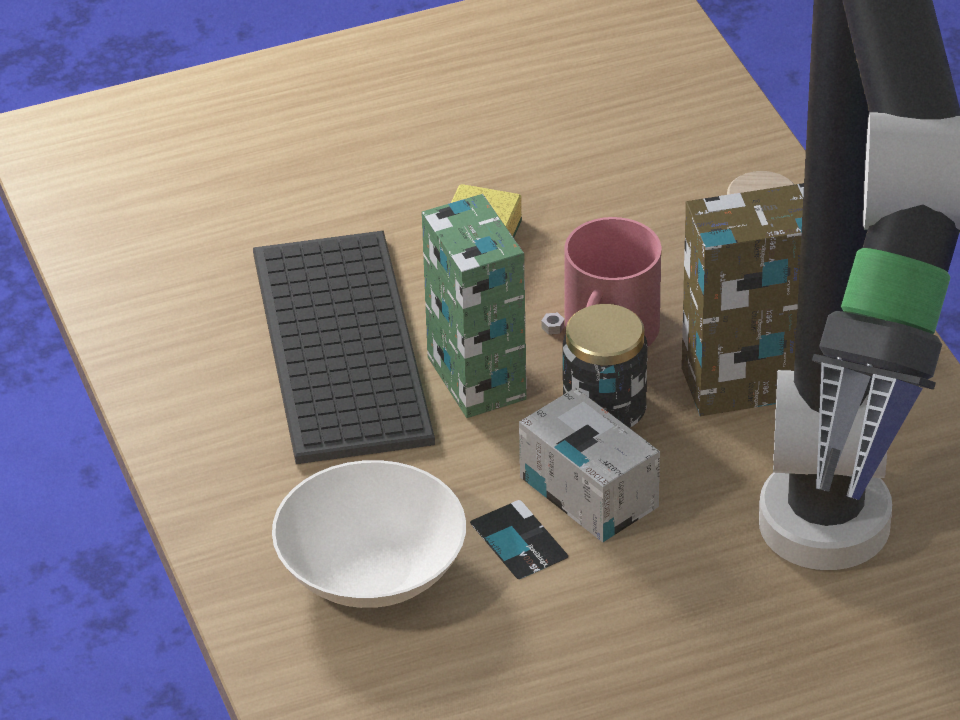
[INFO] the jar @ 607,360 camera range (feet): 10.4
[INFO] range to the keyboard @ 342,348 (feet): 10.8
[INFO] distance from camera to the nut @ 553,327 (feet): 10.9
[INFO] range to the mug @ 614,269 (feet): 11.0
